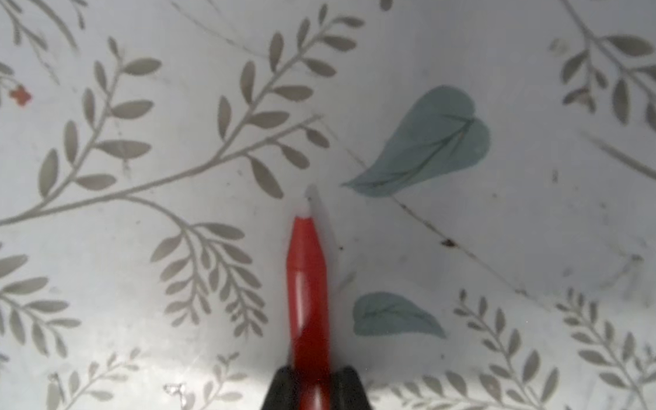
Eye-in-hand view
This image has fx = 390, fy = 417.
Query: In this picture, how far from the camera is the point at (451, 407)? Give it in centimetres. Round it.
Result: 11 centimetres
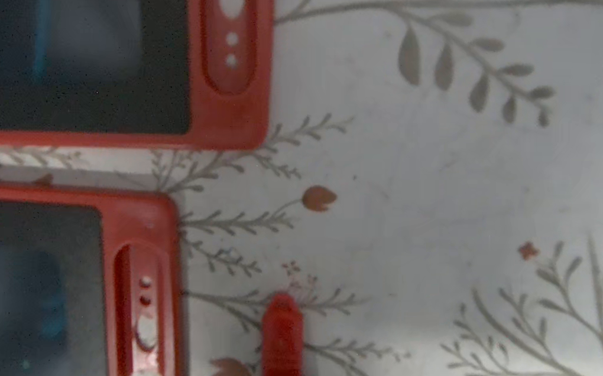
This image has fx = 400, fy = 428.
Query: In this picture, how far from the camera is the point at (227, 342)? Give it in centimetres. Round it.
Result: 9 centimetres
